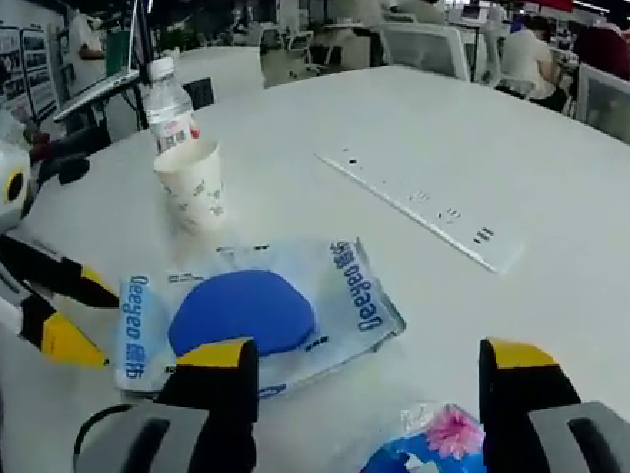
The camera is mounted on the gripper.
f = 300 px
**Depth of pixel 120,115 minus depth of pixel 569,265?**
It's 1.37 meters deeper.

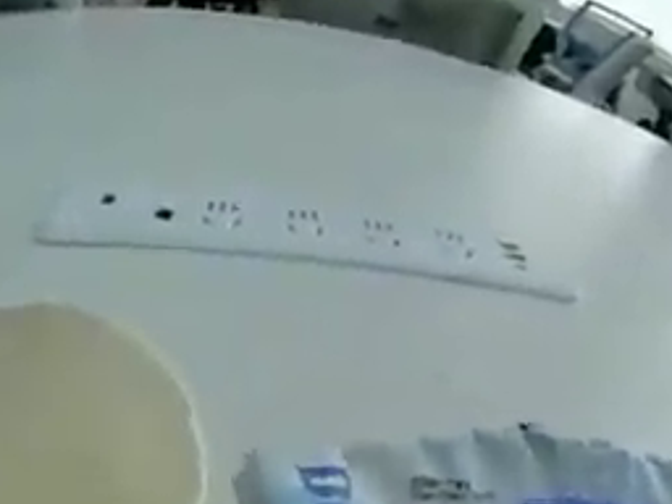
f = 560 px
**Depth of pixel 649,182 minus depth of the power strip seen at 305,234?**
It's 0.18 meters deeper.

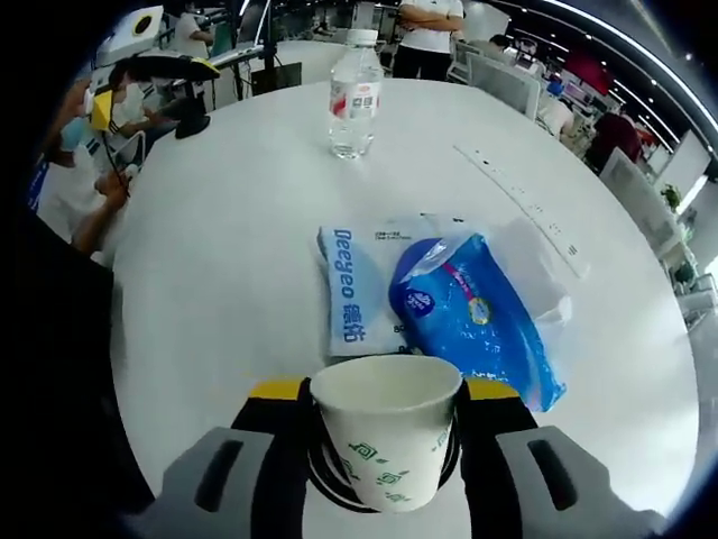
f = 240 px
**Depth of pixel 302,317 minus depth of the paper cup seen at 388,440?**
It's 0.11 meters deeper.

